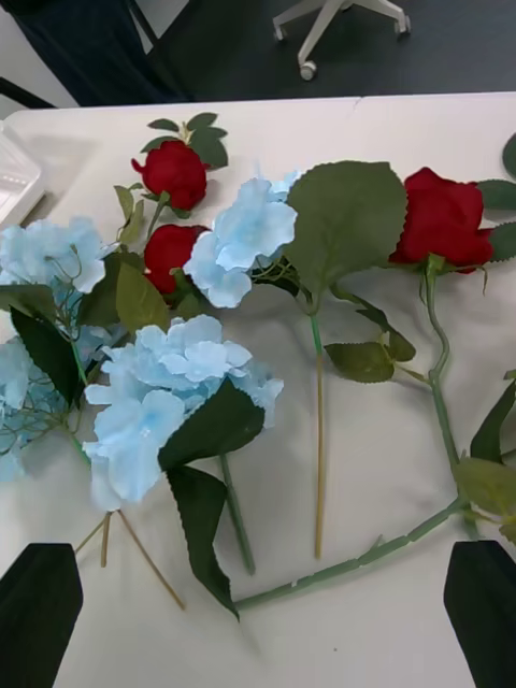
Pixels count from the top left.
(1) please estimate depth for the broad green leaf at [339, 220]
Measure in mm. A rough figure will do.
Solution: 297
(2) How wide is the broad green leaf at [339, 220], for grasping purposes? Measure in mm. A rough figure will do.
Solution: 88
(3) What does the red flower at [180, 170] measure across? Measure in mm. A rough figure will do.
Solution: 64
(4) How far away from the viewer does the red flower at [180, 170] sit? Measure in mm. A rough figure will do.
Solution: 461
